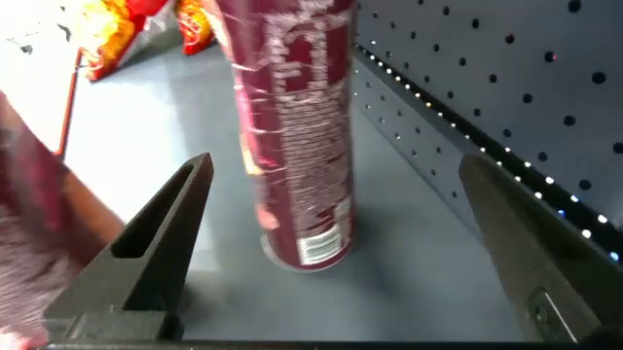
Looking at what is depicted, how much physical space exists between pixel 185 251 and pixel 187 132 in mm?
264

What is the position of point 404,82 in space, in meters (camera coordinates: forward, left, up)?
(0.274, -0.082, 0.081)

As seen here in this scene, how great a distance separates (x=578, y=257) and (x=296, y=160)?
9.2 cm

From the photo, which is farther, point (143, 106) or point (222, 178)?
point (143, 106)

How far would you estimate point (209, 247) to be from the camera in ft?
0.78

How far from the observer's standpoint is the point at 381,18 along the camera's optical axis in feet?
0.92

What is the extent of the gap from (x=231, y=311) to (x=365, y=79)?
227 mm

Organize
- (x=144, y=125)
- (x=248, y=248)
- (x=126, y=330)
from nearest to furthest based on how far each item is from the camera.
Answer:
(x=126, y=330), (x=248, y=248), (x=144, y=125)

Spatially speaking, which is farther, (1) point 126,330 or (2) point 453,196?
(2) point 453,196

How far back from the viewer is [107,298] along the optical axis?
0.219ft

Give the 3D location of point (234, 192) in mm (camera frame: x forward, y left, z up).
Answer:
(274, 65, -15)

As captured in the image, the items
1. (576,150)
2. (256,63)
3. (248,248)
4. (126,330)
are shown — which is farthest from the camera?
(248,248)

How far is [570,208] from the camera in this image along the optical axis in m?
0.17

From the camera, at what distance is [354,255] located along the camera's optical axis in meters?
0.23

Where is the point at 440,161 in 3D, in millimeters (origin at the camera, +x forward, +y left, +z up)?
(242, -99, 10)

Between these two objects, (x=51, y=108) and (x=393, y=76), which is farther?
(x=51, y=108)

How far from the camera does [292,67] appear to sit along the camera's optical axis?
0.10 m

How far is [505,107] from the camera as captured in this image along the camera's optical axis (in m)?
0.20

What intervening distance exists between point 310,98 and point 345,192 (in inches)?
2.72

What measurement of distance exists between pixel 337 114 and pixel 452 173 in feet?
0.49

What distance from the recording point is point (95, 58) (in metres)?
0.40

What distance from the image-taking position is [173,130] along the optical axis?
1.109 ft

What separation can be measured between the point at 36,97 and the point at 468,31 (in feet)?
1.64
